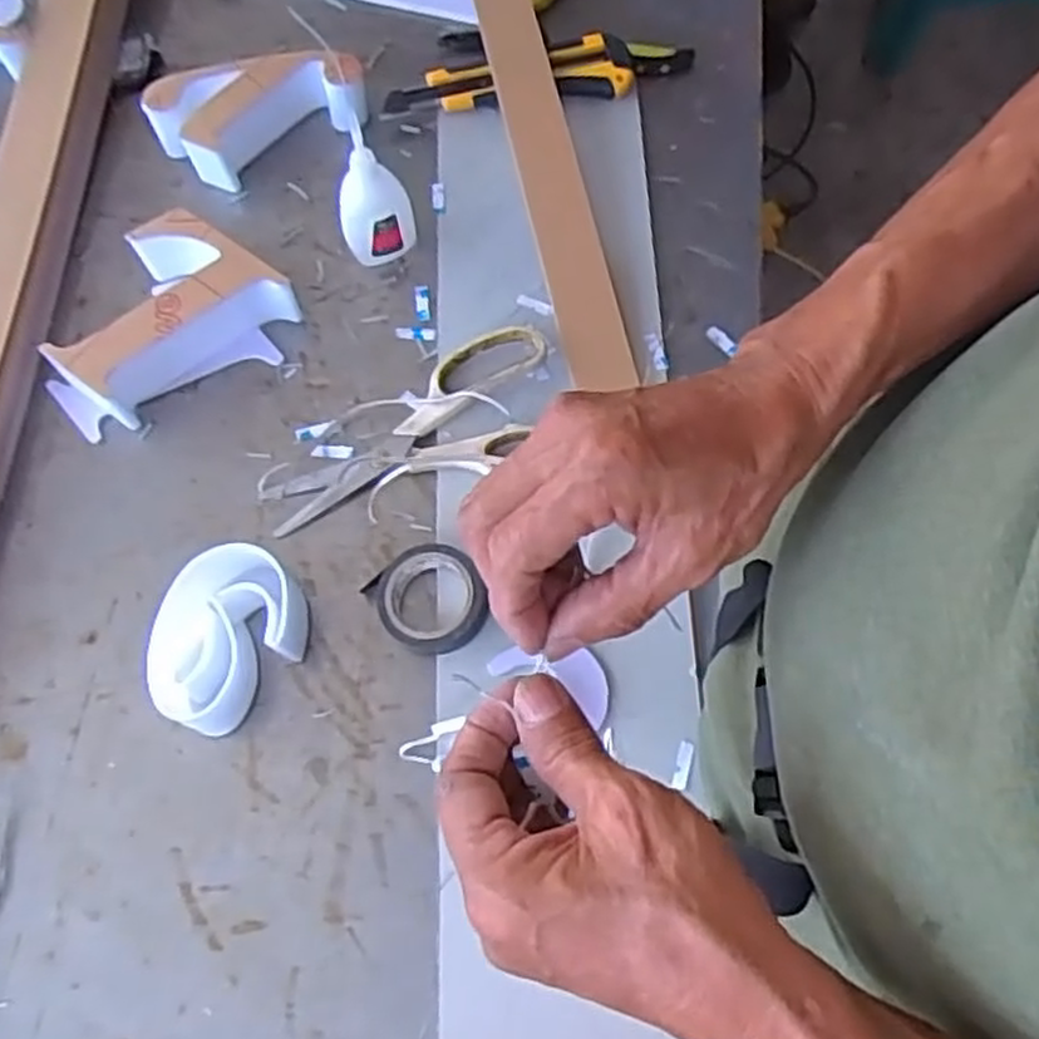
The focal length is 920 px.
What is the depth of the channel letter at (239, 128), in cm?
60.6
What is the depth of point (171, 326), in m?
0.525
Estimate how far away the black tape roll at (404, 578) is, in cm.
49.9
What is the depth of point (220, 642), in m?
0.454
